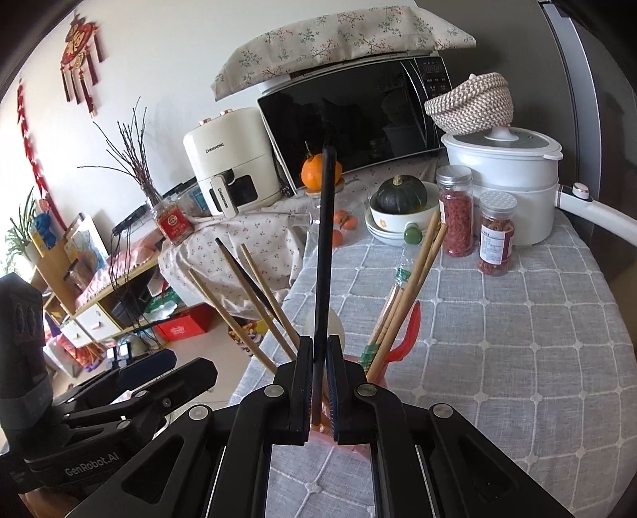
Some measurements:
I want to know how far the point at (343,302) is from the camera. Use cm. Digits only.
39.0
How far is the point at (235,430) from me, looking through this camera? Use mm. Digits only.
58
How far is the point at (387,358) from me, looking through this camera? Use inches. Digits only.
5.9
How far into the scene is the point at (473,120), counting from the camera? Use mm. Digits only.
264
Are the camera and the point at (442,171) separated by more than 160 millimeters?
Yes.
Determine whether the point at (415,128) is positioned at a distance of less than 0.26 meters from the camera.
No.
